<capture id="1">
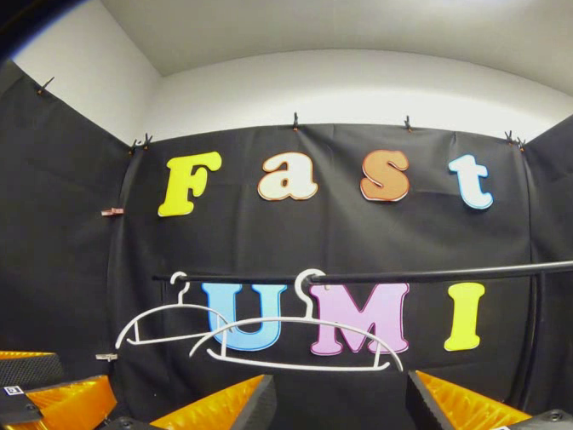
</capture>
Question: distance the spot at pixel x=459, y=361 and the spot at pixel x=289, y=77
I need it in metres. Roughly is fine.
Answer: around 2.17m

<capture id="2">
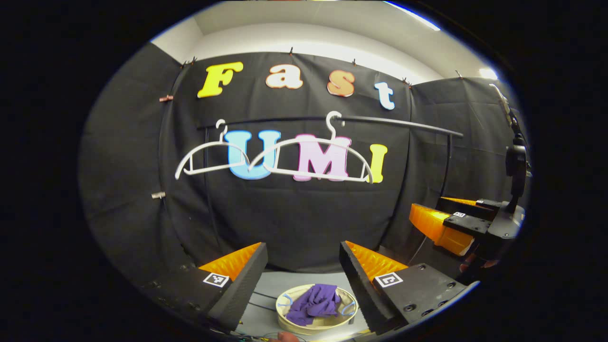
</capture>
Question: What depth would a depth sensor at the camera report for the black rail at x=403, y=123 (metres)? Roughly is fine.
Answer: around 0.31m

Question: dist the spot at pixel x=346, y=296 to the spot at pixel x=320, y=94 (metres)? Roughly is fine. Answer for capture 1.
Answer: around 1.47m

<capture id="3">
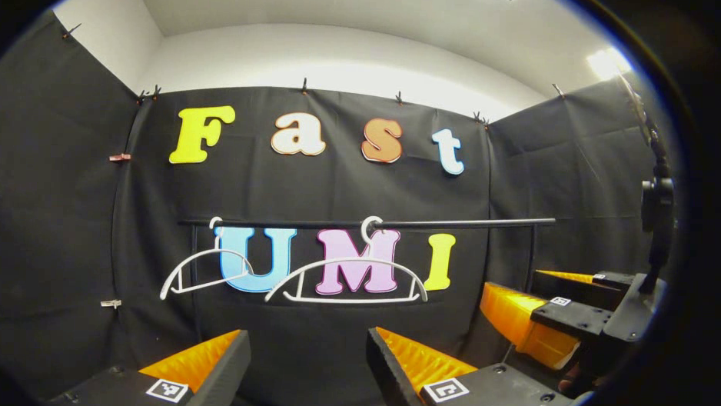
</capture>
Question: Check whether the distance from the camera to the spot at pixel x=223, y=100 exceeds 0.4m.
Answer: yes

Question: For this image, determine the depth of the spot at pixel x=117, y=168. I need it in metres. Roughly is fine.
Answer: around 0.69m

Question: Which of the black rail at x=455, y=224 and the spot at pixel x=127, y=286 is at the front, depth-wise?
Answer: the black rail at x=455, y=224

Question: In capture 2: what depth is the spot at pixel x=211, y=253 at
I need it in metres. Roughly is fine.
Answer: around 0.89m

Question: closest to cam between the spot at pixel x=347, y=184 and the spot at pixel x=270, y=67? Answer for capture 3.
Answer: the spot at pixel x=347, y=184

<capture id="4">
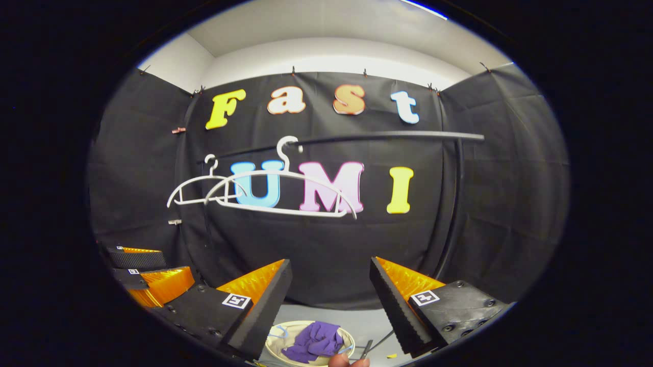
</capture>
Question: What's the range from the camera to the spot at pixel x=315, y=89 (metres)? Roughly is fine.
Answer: around 0.86m

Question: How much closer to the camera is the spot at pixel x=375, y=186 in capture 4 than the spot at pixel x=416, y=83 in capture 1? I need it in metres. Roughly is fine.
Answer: 0.73m

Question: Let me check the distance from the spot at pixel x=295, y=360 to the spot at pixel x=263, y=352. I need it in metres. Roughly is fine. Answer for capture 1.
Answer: around 0.12m

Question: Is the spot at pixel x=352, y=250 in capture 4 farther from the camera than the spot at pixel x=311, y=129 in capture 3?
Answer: no

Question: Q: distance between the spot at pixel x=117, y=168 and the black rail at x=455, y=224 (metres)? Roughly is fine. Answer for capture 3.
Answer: around 1.30m

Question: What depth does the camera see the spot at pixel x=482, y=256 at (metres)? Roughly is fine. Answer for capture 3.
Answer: around 1.23m

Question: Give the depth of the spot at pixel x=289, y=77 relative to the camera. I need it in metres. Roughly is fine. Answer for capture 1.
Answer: around 1.79m

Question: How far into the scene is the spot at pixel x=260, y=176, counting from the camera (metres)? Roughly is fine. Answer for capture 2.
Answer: around 0.88m

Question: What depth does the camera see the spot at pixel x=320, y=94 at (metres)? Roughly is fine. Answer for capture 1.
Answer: around 1.65m

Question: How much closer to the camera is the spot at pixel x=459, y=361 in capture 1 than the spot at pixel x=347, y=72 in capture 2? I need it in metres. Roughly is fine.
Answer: 0.17m

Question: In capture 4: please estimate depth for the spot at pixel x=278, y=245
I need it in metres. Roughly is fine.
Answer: around 0.87m

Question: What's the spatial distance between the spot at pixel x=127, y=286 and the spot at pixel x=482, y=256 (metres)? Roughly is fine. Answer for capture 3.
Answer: around 1.77m

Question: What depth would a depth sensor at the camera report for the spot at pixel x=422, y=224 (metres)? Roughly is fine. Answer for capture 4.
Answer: around 0.90m

